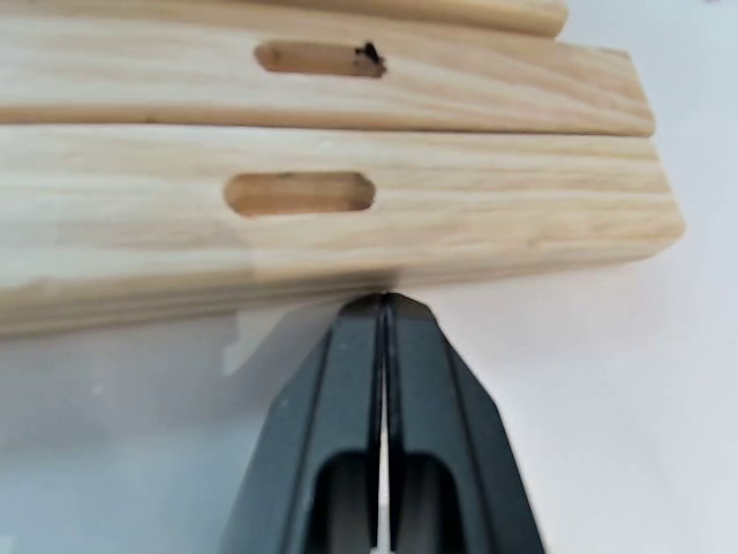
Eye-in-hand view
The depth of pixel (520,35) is 10.1 cm.
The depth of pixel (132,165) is 6.7 cm.
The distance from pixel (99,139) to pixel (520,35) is 11.0 cm.
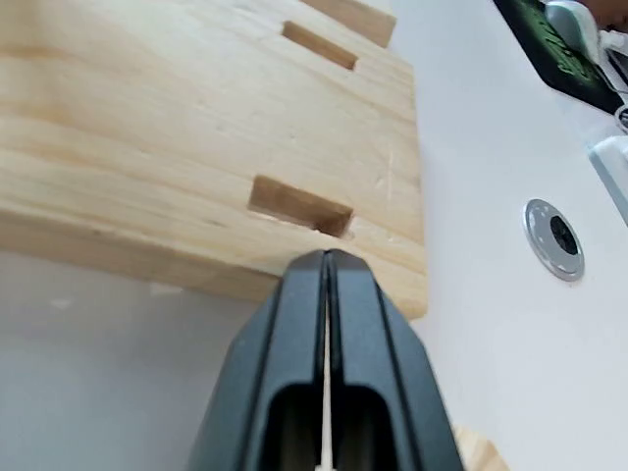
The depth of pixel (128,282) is 8.6 cm.
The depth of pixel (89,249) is 8.0 cm.
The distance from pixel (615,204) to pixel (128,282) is 35.2 cm.
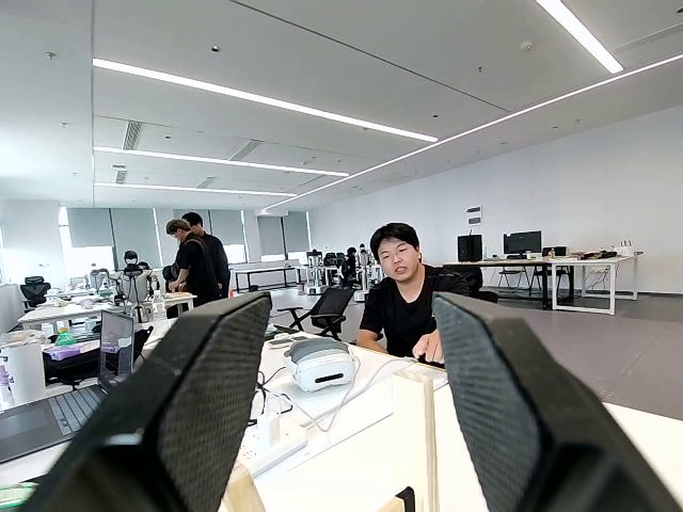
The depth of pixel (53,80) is 269.6 cm.
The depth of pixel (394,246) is 106.8 cm.
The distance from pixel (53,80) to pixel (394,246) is 349.0 cm.
